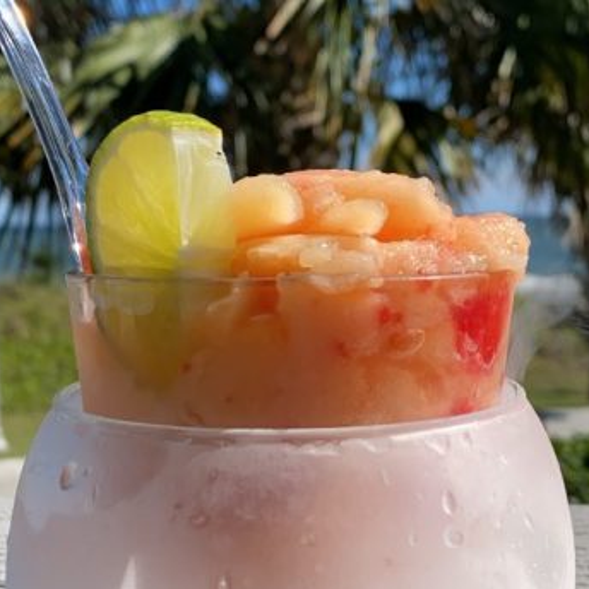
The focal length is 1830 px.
The glass rim at (298, 435) — depth?
12.4 in
Teleop here, how wide is the lime slice at (158, 196) so I can set the jaws?
1.1 in
What is the true length of the glass rim at (298, 435), not its size in pixels?
3.4 in
Find the depth of the lime slice at (158, 196).
12.8 in
